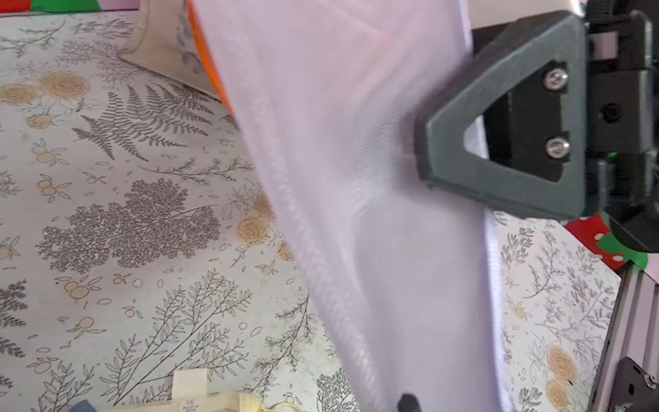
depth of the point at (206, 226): 16.6 inches
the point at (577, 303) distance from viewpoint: 20.0 inches
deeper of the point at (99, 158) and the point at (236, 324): the point at (99, 158)
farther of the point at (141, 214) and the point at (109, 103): the point at (109, 103)
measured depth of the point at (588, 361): 17.9 inches
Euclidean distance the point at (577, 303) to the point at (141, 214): 19.4 inches
